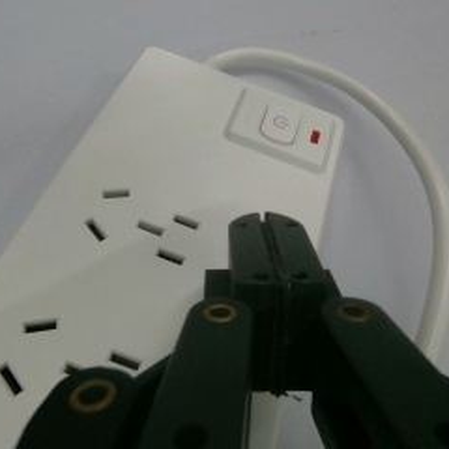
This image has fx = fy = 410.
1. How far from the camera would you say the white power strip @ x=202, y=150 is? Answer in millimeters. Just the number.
139
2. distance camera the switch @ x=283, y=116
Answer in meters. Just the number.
0.151
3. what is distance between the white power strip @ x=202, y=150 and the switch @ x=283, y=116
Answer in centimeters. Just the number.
3.5
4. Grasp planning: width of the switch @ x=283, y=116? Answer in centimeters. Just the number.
1.2
